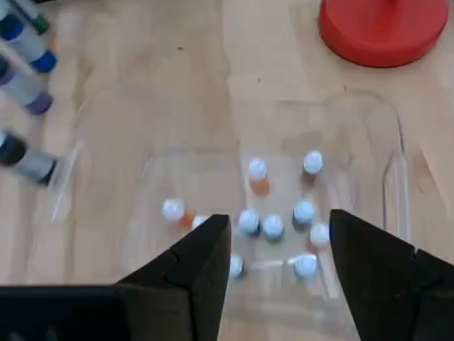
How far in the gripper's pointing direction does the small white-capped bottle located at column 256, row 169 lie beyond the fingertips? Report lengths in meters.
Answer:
Approx. 0.208 m.
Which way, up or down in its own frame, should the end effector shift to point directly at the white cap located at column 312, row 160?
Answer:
Down.
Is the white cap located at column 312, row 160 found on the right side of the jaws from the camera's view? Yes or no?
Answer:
Yes.
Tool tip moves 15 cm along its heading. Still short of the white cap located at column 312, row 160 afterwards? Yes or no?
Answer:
Yes.
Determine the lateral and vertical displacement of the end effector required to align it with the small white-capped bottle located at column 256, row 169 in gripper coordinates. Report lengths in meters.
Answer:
0.004 m left; 0.061 m down.
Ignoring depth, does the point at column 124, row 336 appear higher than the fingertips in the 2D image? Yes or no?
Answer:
No.
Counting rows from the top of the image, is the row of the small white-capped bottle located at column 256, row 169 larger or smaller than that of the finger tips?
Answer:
Smaller.
